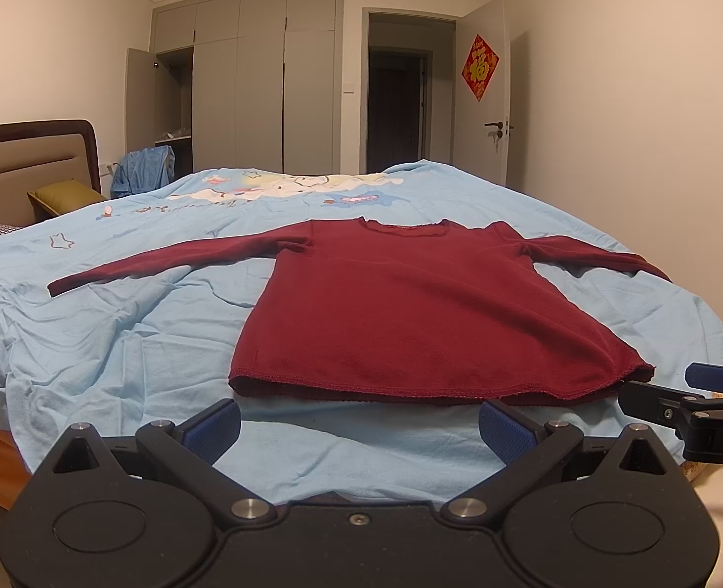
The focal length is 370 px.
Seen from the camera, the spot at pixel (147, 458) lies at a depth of 7.7cm.
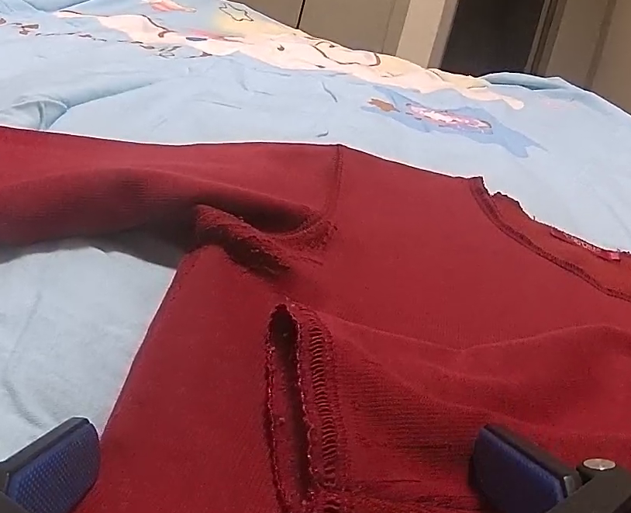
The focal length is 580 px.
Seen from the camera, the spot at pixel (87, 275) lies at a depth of 20.6cm.
